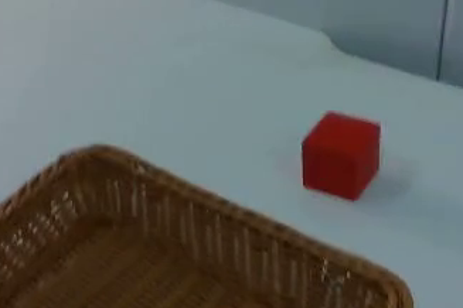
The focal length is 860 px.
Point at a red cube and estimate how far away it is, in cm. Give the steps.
Position in the image: (341, 150)
Edge pixels: (330, 193), (350, 116)
Span in pixels = √((350 - 330)² + (193 - 116)²) = 80 px
Physical span ≈ 6.5 cm
Distance from the camera = focal length × physical span / span in pixels = 860 × 6.5 / 80 = 69.9 cm
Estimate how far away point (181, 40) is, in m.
0.916
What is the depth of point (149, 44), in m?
0.911
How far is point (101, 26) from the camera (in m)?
0.949
